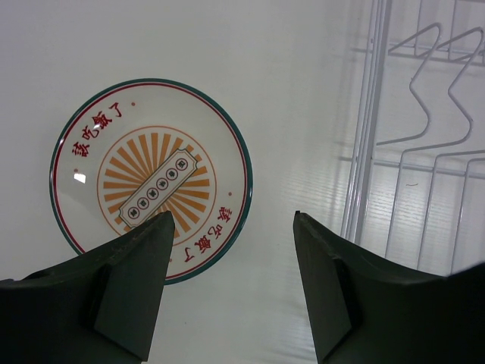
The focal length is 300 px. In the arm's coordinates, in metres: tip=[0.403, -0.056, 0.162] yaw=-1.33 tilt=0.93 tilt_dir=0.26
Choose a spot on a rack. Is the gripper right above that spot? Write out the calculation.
Rack: pixel (417, 227)
Going straight down, the gripper lands at: (242, 210)
Offset right in the image: about 0.172 m
Offset up in the image: about -0.020 m
Image right, in the arm's axes = (cos(yaw), sin(yaw)) = (cos(-1.33), sin(-1.33)) = (0.238, -0.971)
Image up, in the arm's axes = (-sin(yaw), cos(yaw)) = (0.971, 0.238)
Move = offset right * image right + offset up * image up = 0.172 * (0.238, -0.971) + (-0.020) * (0.971, 0.238) = (0.022, -0.172) m
Goal = tip + move = (0.403, -0.056) + (0.022, -0.172) = (0.425, -0.228) m
Length of the move = sqrt(0.022^2 + (-0.172)^2) = 0.173 m
Lined up (within 0.02 m)? 0.173 >= 0.02, so no
